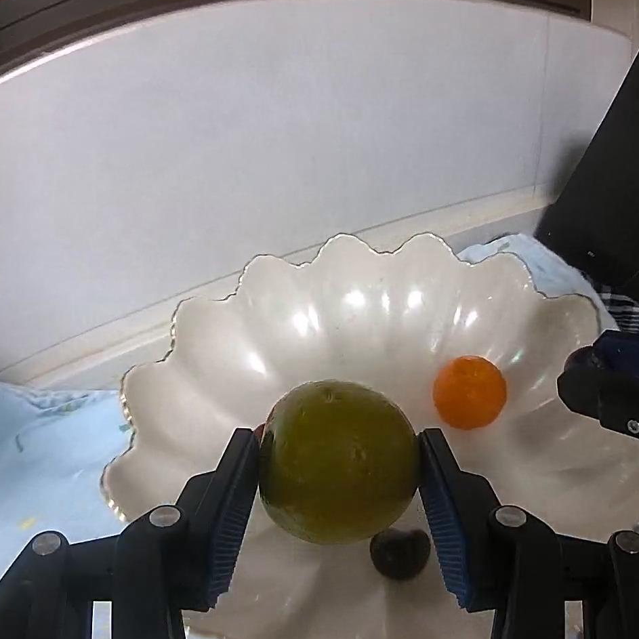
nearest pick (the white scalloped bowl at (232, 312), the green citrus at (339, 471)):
the green citrus
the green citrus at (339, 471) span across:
40 millimetres
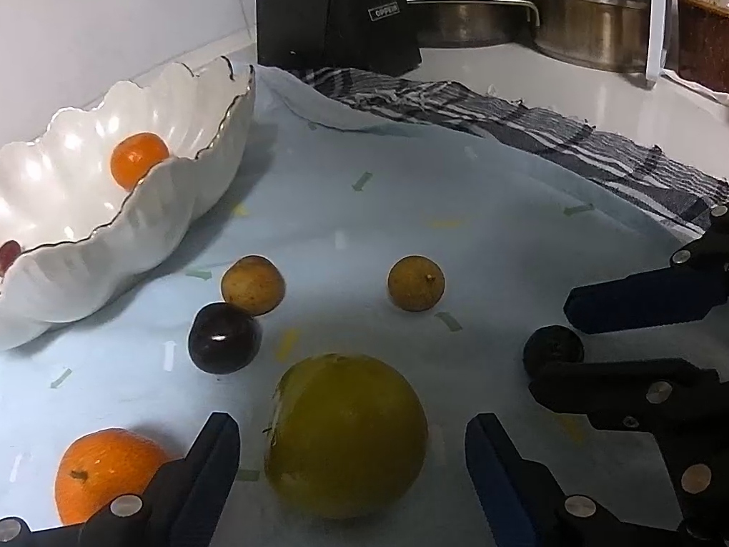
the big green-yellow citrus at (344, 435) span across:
42 millimetres
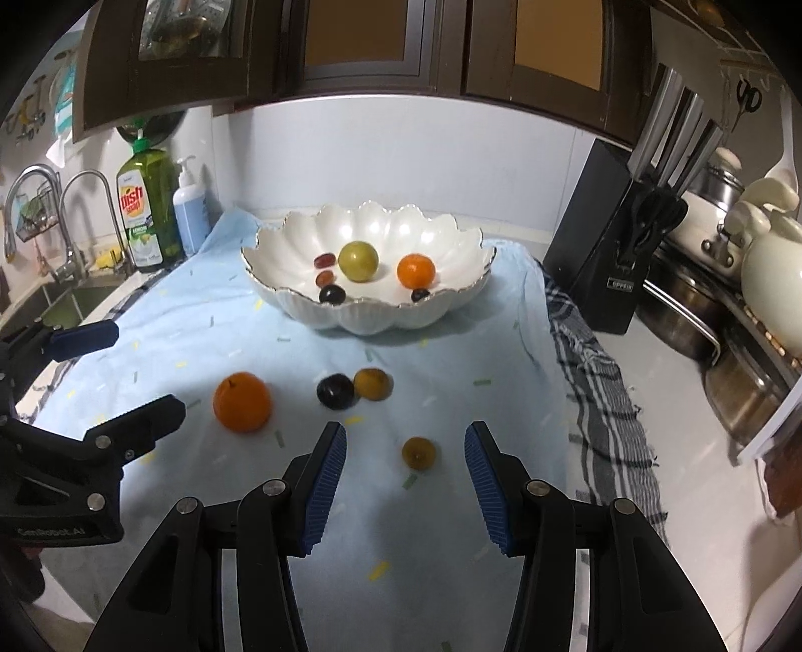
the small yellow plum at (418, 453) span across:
23 millimetres
